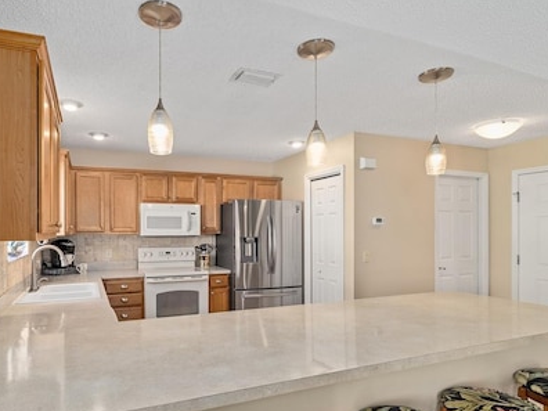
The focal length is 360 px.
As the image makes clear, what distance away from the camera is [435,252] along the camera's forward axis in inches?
172

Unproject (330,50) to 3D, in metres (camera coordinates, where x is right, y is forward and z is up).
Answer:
(0.29, 2.15, 0.85)

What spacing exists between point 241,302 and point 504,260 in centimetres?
314

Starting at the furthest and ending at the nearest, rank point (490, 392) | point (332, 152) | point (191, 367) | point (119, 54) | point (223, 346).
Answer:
1. point (332, 152)
2. point (119, 54)
3. point (490, 392)
4. point (223, 346)
5. point (191, 367)

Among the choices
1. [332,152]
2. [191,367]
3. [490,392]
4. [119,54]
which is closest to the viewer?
[191,367]

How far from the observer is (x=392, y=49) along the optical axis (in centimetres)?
221

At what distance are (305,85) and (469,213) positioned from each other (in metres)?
3.15

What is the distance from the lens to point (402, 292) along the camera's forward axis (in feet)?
13.4

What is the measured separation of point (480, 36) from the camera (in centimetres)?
204

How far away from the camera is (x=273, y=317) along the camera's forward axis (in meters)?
1.81

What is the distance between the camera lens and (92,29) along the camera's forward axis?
1.78 meters

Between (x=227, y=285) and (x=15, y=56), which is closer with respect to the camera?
(x=15, y=56)

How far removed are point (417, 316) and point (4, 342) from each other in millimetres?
1965

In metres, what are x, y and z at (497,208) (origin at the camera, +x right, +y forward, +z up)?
(2.62, 4.74, -0.07)

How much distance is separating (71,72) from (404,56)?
2057mm

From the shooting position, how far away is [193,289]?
4080mm

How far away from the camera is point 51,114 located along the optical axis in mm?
1678

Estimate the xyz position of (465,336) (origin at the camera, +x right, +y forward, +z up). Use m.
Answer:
(0.78, 1.58, -0.56)

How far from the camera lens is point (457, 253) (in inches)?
180

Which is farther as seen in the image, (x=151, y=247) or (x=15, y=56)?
(x=151, y=247)

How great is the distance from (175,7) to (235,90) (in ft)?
3.39

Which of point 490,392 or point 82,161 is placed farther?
point 82,161

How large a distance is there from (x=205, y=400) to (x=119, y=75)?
215cm
